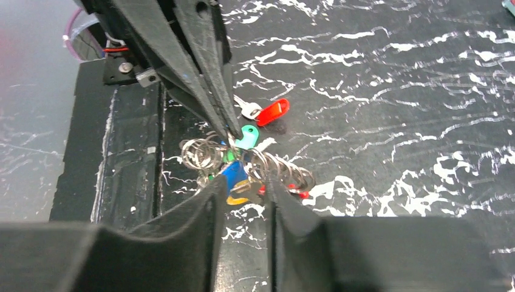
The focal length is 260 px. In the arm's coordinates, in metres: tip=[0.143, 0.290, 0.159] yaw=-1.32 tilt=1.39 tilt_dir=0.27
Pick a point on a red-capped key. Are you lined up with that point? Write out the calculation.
Red-capped key: pixel (272, 112)
Going straight down, the gripper lands at: (258, 233)
Gap right in the picture ~ 0.019 m
Gap up in the picture ~ 0.135 m
Picture right, in the arm's axes = (cos(yaw), sin(yaw)) = (cos(-1.32), sin(-1.32)) = (0.248, -0.969)
Picture up, in the arm's axes = (-sin(yaw), cos(yaw)) = (0.969, 0.248)
Move = gap right * picture right + gap up * picture up = 0.019 * (0.248, -0.969) + 0.135 * (0.969, 0.248) = (0.136, 0.015) m
New position = tip + move = (0.143, 0.290) + (0.136, 0.015) = (0.279, 0.305) m
Length of the move = sqrt(0.136**2 + 0.015**2) = 0.137 m
Lined up (within 0.02 m)? 0.137 >= 0.02, so no
